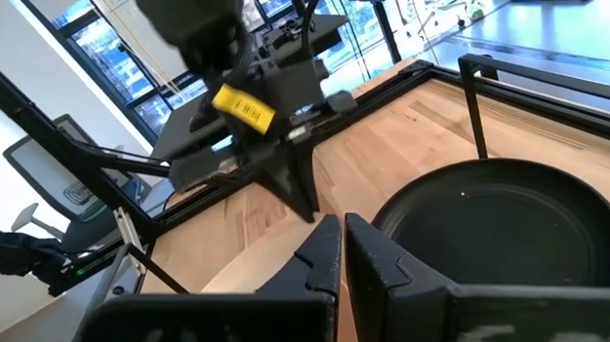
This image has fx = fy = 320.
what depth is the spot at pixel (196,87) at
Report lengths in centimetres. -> Estimated at 312.6cm.
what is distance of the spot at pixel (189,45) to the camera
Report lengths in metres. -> Its depth is about 0.208m.
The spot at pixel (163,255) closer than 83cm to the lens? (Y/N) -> Y
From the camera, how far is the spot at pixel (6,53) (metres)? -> The depth is 2.741m.
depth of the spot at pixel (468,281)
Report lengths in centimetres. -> 25.6cm.
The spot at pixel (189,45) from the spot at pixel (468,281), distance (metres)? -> 0.278m or so.
